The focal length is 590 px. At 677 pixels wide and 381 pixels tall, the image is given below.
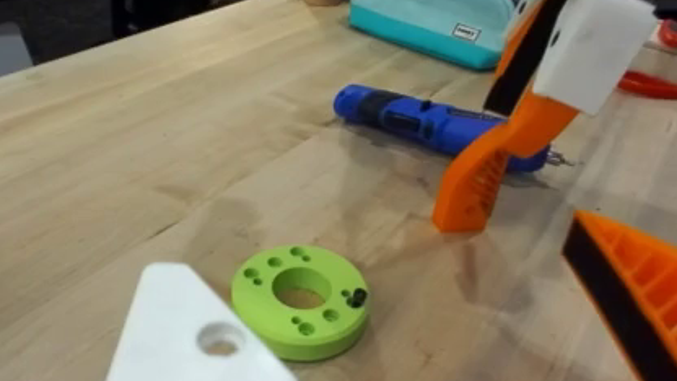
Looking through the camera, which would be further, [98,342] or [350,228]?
[350,228]

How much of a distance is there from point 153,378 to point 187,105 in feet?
1.75

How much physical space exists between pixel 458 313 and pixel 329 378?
105 millimetres

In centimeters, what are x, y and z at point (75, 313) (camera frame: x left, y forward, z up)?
(16.4, 35.9, -7.7)

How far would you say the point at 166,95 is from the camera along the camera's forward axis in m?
0.61

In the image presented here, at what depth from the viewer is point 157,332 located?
105 mm

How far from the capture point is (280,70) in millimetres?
695

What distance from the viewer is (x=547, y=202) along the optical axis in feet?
1.71

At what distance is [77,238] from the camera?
0.42m

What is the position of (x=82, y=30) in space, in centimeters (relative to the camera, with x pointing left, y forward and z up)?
(116.3, 261.9, 72.7)

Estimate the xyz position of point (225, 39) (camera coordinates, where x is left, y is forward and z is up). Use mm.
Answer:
(146, 755, 193)

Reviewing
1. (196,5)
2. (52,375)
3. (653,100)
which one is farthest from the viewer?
(196,5)

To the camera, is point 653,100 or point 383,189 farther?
point 653,100

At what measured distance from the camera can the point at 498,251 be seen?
0.46 meters

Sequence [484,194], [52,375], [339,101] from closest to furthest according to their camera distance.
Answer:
[52,375] < [484,194] < [339,101]

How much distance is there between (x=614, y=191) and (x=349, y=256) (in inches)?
10.56

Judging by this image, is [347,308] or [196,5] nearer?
[347,308]

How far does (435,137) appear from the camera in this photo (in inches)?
21.93

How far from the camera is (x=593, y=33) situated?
0.29 m

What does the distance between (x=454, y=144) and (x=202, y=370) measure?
47.8 cm

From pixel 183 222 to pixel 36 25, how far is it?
8.627 ft

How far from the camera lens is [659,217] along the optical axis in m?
0.52

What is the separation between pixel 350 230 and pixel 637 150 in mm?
339
